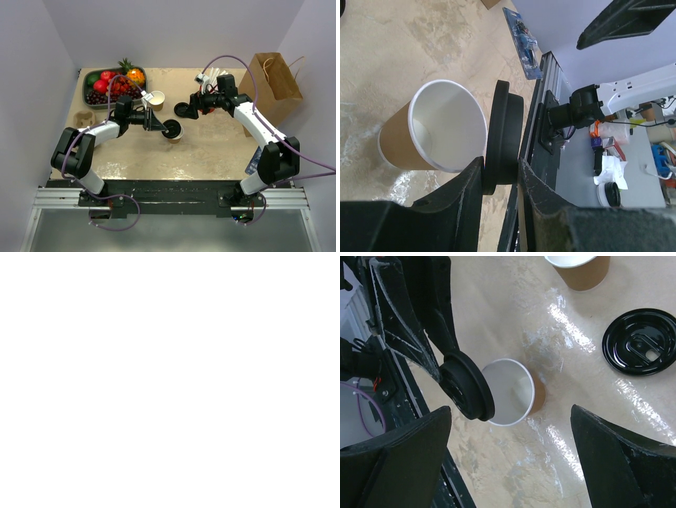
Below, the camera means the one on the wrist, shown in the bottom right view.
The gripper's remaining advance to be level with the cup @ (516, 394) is 14 centimeters.
